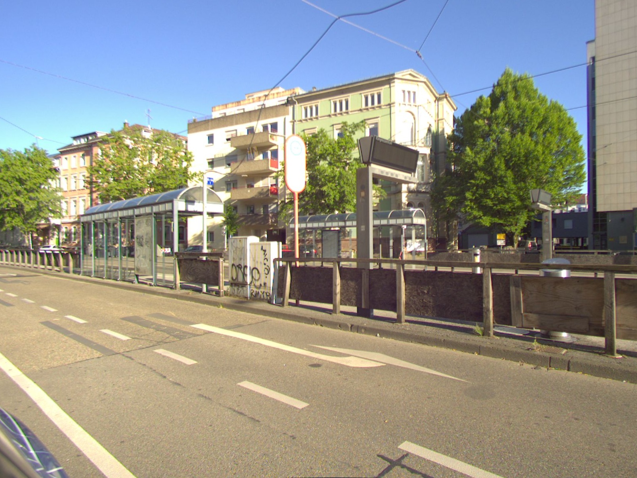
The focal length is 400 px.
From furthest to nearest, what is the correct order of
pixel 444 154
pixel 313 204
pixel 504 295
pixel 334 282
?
1. pixel 444 154
2. pixel 313 204
3. pixel 334 282
4. pixel 504 295

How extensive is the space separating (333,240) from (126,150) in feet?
100.0

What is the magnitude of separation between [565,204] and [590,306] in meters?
33.2

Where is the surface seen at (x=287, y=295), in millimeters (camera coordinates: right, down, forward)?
(-632, 1145, 8337)

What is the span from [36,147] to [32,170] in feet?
14.2

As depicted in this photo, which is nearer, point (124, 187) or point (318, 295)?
point (318, 295)

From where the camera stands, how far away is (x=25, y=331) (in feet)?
23.3

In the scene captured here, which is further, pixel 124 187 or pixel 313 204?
pixel 124 187

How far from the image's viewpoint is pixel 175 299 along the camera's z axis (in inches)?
414

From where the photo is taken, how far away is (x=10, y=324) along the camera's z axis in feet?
25.4

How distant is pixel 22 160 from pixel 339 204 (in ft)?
162

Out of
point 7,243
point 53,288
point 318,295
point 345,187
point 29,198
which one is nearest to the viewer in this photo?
point 318,295

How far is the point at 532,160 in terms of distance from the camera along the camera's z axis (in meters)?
27.2

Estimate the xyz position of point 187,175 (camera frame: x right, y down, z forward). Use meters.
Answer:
(-14.49, -6.85, 45.03)

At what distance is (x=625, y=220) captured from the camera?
103 ft

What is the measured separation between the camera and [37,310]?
30.9 feet

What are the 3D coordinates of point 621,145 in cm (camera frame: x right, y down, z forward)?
(2493, -751, 3151)

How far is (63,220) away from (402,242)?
60188 mm

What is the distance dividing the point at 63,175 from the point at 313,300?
6784cm

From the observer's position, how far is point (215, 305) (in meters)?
9.23

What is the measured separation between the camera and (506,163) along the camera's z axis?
30.1 m

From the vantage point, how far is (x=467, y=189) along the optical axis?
30.6m

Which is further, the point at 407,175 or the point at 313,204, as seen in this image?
the point at 313,204
